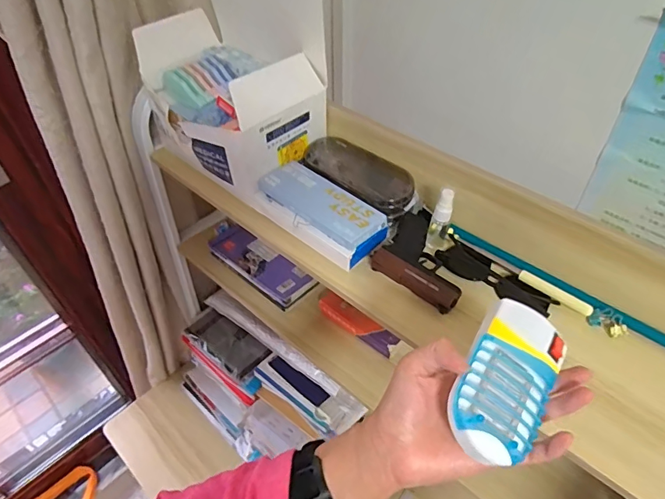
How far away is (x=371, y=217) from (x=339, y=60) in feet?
1.437

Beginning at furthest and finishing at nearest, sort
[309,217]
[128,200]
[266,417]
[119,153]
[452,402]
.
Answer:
[266,417], [128,200], [119,153], [309,217], [452,402]

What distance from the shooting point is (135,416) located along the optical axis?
112.6cm

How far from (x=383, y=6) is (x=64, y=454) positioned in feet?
4.839

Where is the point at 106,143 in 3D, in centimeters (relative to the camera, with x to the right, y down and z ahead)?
(-34.1, -15.9, 68.4)

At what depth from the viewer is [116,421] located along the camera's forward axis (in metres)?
1.106

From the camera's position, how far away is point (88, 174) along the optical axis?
713mm

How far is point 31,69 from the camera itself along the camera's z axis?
57.3 cm

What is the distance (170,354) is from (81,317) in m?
0.257

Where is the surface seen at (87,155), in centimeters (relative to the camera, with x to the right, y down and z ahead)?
(-37.2, -14.3, 68.9)

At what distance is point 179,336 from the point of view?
108.5cm

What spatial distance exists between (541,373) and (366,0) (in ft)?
2.235

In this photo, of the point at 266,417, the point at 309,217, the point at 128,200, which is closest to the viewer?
the point at 309,217

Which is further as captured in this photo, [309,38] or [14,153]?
[14,153]

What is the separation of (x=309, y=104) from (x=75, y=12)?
30.4 cm

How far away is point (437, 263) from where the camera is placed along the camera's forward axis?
0.543 metres

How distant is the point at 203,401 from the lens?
1.112 metres

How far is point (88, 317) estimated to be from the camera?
3.812 ft

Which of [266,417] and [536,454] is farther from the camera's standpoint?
[266,417]

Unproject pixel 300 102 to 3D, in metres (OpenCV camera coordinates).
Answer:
(-0.042, -0.196, 0.607)

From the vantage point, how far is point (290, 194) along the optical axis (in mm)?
607

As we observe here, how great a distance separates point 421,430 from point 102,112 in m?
0.606

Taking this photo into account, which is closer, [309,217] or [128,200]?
[309,217]
